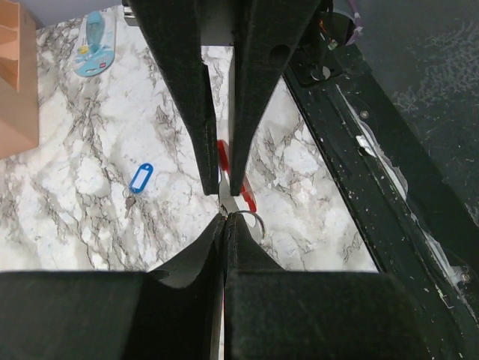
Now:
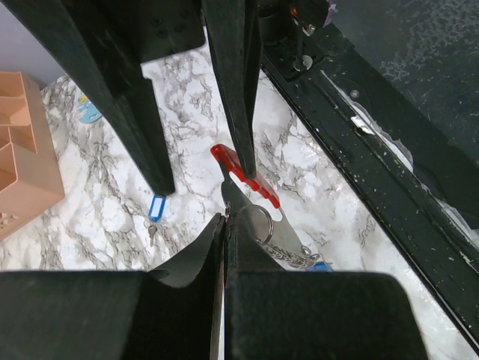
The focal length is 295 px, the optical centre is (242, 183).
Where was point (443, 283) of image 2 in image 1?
[415, 312]
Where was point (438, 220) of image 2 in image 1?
[421, 251]
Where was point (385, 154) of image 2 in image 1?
[382, 177]
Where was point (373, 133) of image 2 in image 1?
[374, 155]
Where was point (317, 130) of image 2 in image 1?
[322, 140]
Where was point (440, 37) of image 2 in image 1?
[451, 83]
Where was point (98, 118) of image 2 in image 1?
[96, 74]
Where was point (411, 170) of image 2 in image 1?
[404, 198]
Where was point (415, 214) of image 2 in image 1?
[400, 241]
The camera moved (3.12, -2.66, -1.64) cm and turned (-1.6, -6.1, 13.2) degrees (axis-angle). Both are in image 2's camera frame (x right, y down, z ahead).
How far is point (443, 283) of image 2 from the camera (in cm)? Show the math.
Match in image 1: (415, 312)
Lens distortion: small
Without the rotation = (415, 312) rotated by (1.6, 6.1, -13.2) degrees = (484, 263)
Shift in x = 484 - 443 = 41 px
Pixels from centre = 484 - 242 = 242 px
Depth = (focal length * move right - pixels from centre * move ahead) / shift = (295 * 3.12 - 242 * (-1.64)) / 41 = (920.4 - (-396.88)) / 41 = 1317.28 / 41 = 32.1 cm
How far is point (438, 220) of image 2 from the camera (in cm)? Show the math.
Match in image 1: (421, 251)
Lens distortion: small
Without the rotation = (421, 251) rotated by (1.6, 6.1, -13.2) degrees = (477, 198)
Shift in x = 477 - 438 = 39 px
Pixels from centre = 477 - 242 = 235 px
Depth = (focal length * move right - pixels from centre * move ahead) / shift = (295 * 3.12 - 235 * (-1.64)) / 39 = (920.4 - (-385.4)) / 39 = 1305.8 / 39 = 33.5 cm
